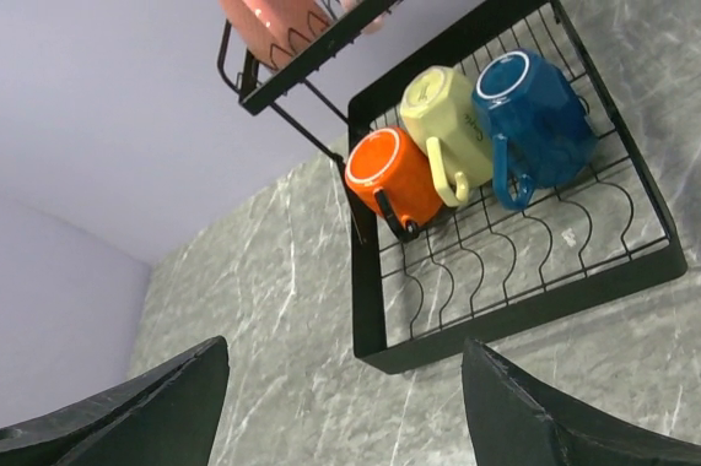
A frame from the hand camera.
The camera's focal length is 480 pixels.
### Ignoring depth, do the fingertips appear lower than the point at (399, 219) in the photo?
Yes.

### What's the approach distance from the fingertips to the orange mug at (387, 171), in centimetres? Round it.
33 centimetres from the fingertips.

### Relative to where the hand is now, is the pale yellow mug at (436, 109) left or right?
Right, no doubt.

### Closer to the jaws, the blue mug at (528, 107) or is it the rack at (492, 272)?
My pick is the blue mug.

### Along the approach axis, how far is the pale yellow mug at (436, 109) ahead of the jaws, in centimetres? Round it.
Approximately 33 centimetres.

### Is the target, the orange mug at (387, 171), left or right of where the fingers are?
Looks like right.

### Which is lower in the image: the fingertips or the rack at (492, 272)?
In the image, the fingertips appear lower than the rack at (492, 272).

